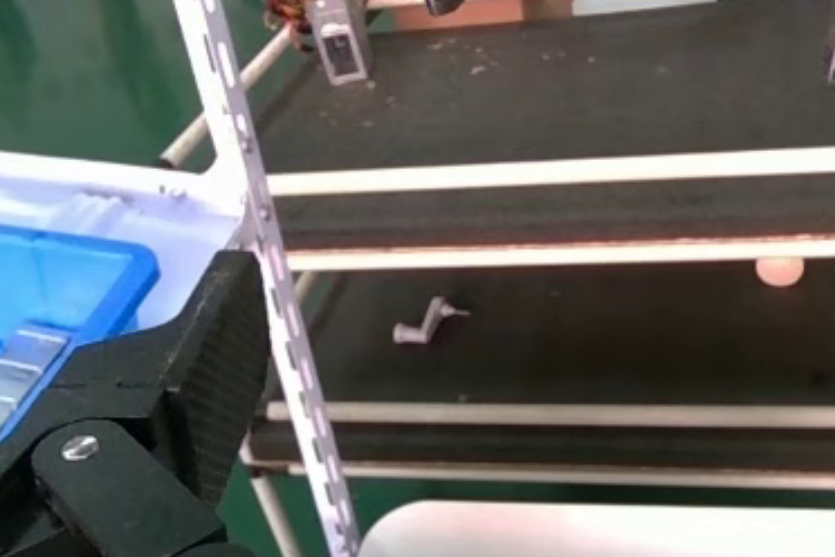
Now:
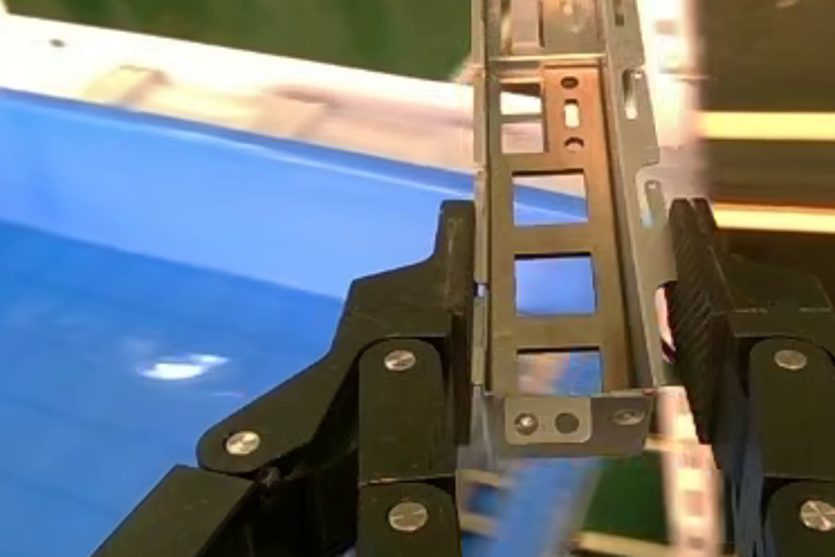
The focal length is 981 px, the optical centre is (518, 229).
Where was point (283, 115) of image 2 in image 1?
out of view
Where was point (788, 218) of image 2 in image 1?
[458, 255]
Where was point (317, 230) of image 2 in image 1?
out of view
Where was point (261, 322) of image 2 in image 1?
out of view
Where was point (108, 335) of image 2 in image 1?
out of view
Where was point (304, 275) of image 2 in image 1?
out of view
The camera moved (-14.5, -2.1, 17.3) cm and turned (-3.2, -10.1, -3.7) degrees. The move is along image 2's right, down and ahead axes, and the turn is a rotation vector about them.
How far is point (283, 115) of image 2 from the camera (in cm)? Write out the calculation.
In image 1: out of view, so can't triangulate
Depth ≈ 54.6 cm
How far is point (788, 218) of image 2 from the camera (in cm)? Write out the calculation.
In image 1: (458, 255)
Lens distortion: small
Without the rotation = (458, 255) rotated by (3.2, 10.1, 3.7) degrees = (632, 202)
Disparity in x = 632 − 788 = -156 px
Pixels from centre = 632 − 518 = 114 px
Depth = (focal length × move right − pixels from centre × move ahead) / disparity = (981 × (-14.5) − 114 × 17.3) / (-156) = (-14224.5 − 1972.2) / (-156) = -16196.7 / (-156) = 103.8 cm
